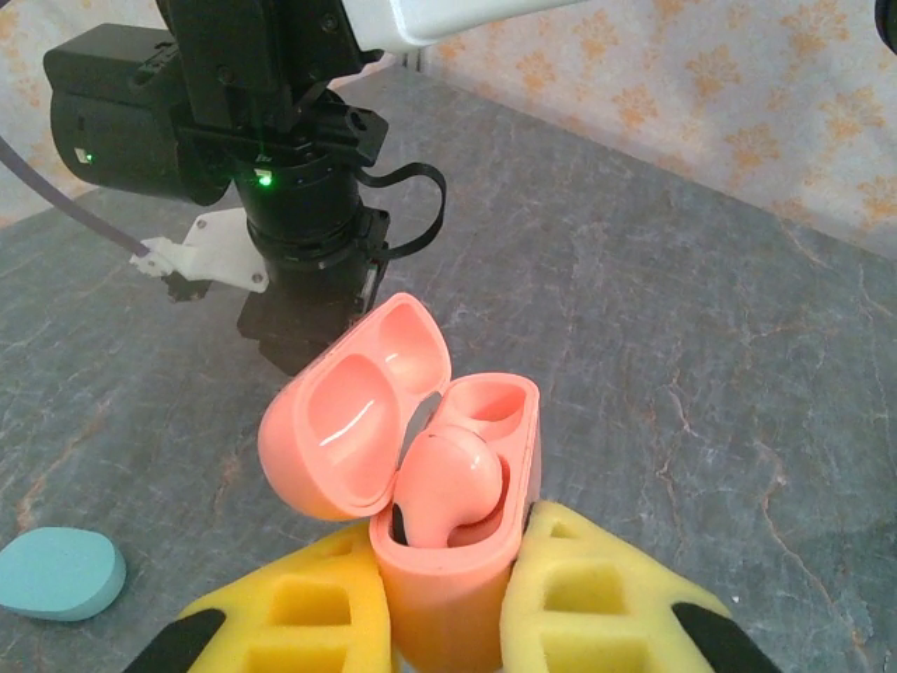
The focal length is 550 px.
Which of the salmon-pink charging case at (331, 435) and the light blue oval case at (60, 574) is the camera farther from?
the light blue oval case
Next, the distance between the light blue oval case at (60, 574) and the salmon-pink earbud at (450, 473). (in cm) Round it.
29 cm
